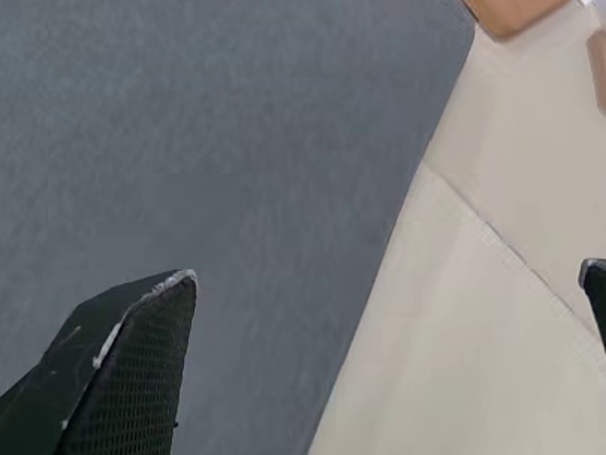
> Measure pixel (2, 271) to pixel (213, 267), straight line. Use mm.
Around 68 mm
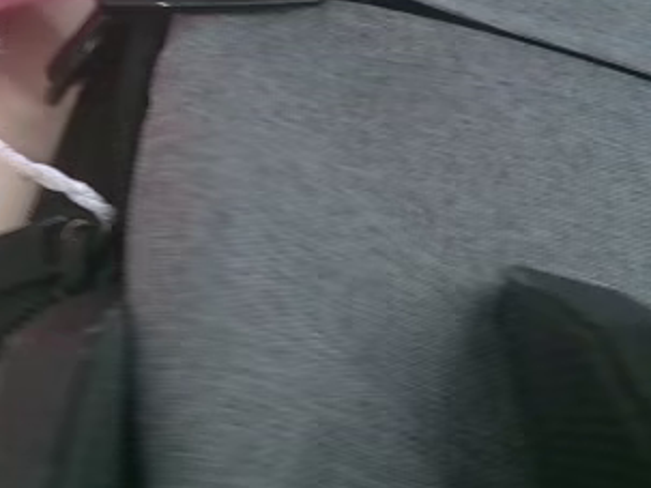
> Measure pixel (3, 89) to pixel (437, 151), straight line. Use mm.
Around 73 mm
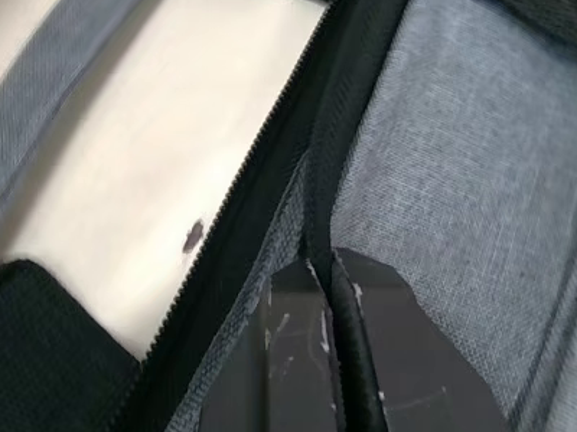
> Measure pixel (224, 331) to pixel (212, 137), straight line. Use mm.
Around 48 mm
